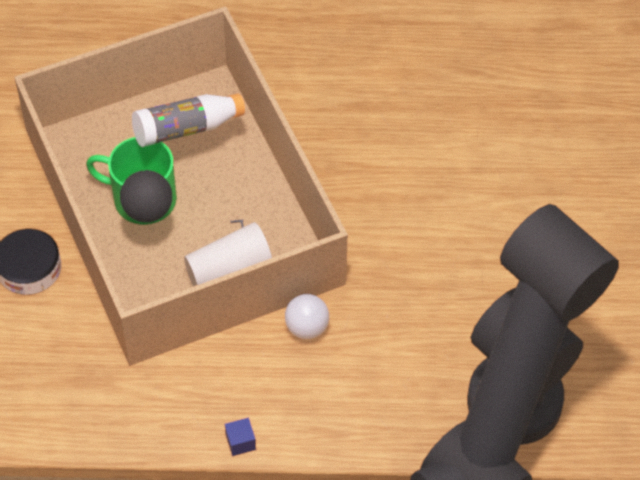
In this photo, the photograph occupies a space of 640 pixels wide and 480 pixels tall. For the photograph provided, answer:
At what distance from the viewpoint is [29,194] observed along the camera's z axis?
247.8 centimetres

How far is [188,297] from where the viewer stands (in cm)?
226.4

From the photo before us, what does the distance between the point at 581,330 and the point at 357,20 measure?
22.84 inches

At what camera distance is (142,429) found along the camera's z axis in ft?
7.517

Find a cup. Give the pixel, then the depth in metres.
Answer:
[227, 255], 2.350 metres

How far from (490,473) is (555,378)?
0.471ft

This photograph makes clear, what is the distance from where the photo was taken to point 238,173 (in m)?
2.495

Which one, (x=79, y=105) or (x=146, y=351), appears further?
(x=79, y=105)

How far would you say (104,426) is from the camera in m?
2.293

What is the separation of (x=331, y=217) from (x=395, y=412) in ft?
0.840

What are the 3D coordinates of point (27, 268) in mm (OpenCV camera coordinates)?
(-375, 36, 2375)

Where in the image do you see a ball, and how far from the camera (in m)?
[307, 316], 2.318 m

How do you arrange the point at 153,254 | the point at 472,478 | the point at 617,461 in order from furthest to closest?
the point at 153,254 > the point at 617,461 > the point at 472,478

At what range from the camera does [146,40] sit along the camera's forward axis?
247.7cm

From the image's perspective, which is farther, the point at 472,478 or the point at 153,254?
the point at 153,254

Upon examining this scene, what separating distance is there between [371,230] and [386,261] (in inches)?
2.04

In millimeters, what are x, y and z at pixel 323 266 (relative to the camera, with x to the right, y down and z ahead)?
(4, 33, 2342)

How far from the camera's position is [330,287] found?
2.394 metres

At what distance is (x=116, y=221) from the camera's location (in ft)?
8.047
